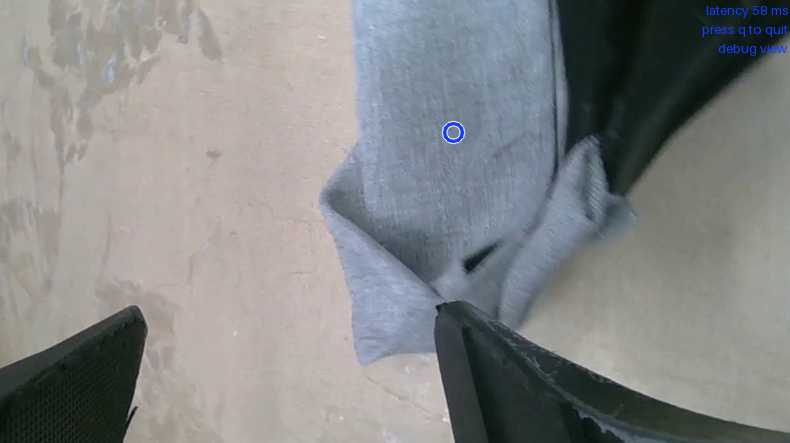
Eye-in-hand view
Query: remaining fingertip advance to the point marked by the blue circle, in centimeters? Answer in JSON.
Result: {"estimate_cm": 9.6}
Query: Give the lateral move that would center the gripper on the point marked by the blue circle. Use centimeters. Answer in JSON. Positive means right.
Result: {"right_cm": 5.9}
